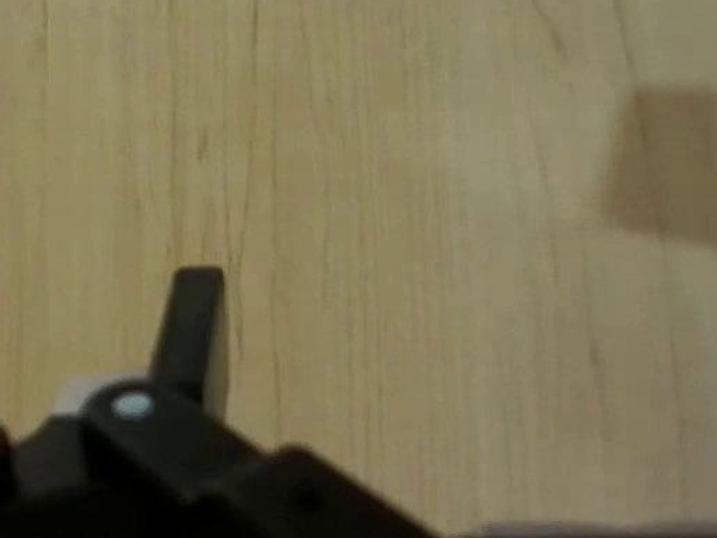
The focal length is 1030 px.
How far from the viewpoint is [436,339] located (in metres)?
0.29

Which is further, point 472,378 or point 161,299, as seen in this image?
point 161,299

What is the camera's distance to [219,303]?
0.14 m

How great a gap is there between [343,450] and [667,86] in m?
0.14

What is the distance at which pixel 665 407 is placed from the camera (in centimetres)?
25.6

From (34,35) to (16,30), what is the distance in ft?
0.04

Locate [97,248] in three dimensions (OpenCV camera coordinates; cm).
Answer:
(-9.5, -0.8, 36.8)

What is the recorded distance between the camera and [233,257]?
1.090 feet

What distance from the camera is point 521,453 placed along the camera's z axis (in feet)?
0.91

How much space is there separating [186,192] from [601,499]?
0.17 m

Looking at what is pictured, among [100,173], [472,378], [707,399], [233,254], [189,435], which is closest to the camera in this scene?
[189,435]

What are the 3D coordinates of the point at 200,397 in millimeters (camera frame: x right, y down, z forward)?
(-20, 16, 127)

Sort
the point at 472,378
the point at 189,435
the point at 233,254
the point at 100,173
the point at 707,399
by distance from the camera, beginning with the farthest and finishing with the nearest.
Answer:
1. the point at 100,173
2. the point at 233,254
3. the point at 472,378
4. the point at 707,399
5. the point at 189,435

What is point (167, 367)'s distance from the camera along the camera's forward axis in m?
0.13

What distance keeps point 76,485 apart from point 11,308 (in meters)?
0.30

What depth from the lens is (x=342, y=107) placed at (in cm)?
31.1

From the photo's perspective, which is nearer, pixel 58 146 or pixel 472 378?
pixel 472 378

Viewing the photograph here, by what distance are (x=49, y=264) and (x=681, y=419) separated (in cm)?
23.5

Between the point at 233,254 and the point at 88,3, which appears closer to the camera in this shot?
the point at 233,254

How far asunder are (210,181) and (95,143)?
0.06m

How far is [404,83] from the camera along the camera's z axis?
299 millimetres

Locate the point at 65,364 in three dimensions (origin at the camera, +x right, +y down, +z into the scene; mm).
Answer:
(-108, 35, 376)

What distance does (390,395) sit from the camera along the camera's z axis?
298mm
